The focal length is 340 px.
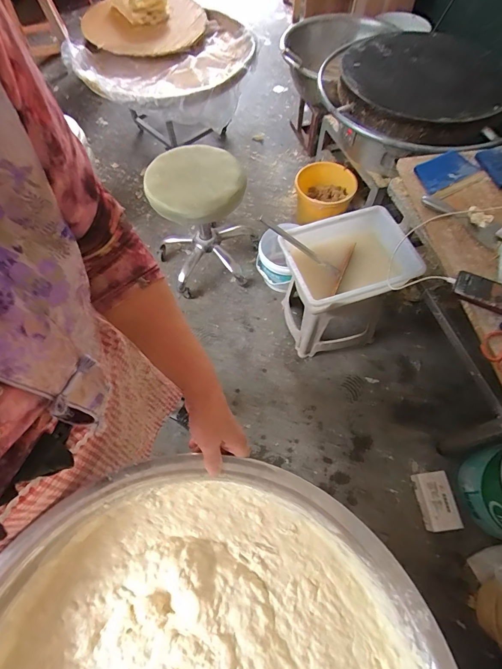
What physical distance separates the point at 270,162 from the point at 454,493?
1.67m

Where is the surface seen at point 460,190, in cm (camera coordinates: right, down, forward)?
(50.8, -34.9, 82.8)

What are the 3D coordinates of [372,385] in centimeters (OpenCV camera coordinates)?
(43.2, 18.1, 121.5)

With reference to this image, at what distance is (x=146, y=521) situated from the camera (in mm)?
479

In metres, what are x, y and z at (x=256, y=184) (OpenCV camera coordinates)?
(0.028, -0.781, 1.782)

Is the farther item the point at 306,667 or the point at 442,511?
the point at 442,511

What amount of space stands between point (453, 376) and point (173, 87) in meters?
1.65

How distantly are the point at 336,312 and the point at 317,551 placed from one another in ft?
2.33

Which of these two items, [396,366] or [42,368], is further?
[396,366]

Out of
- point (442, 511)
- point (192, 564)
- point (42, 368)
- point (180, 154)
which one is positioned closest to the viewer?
point (42, 368)

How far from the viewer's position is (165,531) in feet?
1.55

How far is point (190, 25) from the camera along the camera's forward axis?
1.80 m

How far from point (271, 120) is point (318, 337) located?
1560mm

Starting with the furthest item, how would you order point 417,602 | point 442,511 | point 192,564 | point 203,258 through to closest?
point 203,258, point 442,511, point 192,564, point 417,602

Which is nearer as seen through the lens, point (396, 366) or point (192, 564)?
point (192, 564)

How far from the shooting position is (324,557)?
45.8cm

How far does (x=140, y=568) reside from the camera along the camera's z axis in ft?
1.48

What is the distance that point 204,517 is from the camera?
18.87 inches

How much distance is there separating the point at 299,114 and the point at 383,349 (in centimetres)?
149.0

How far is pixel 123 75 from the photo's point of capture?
5.109 ft

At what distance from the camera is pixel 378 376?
1.23 meters

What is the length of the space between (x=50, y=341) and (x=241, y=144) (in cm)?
206.1

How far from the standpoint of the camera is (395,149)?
1022 millimetres
